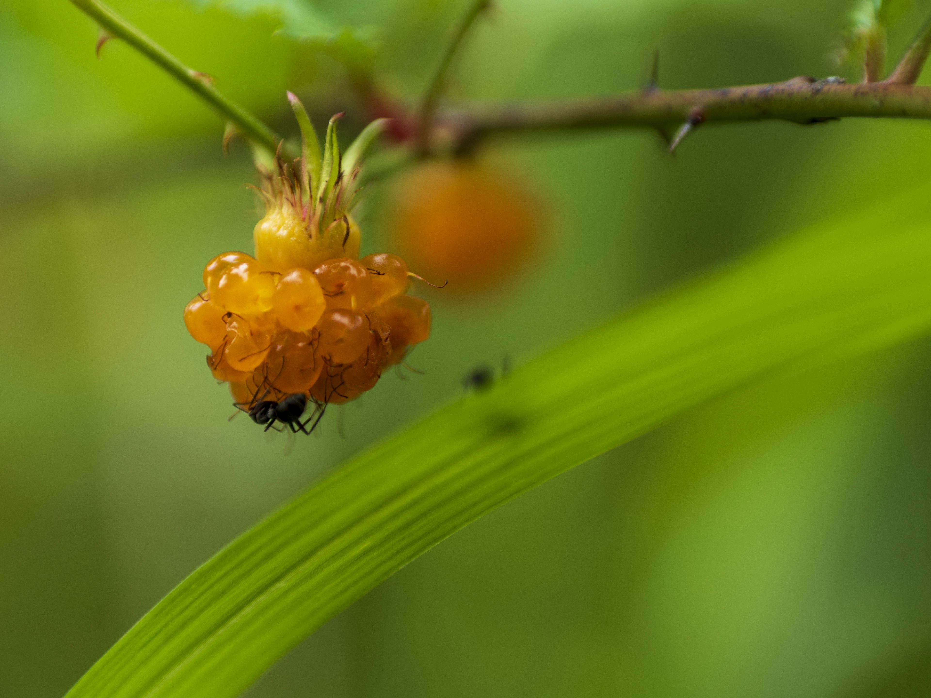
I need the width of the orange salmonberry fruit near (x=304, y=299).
0.5 in.
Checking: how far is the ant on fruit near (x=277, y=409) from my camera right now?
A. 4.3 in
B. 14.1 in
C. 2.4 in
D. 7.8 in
C. 2.4 in
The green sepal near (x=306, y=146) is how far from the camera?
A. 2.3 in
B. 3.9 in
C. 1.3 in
A. 2.3 in
